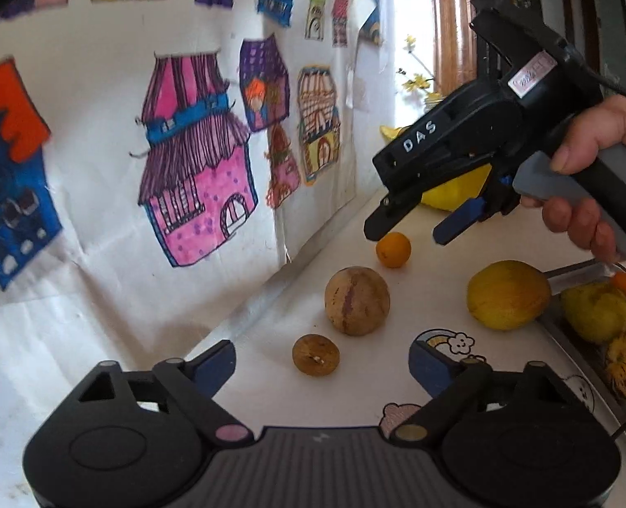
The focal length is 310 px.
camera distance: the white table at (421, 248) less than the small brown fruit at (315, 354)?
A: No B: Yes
A
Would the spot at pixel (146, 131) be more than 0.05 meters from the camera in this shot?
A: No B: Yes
B
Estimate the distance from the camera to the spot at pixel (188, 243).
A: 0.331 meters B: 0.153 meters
B
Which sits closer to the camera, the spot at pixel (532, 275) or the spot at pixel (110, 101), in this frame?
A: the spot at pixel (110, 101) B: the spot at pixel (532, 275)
A
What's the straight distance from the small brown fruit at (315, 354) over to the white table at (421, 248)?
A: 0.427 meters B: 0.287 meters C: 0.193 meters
C
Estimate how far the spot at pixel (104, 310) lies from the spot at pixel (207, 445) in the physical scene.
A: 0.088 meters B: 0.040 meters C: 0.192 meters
A
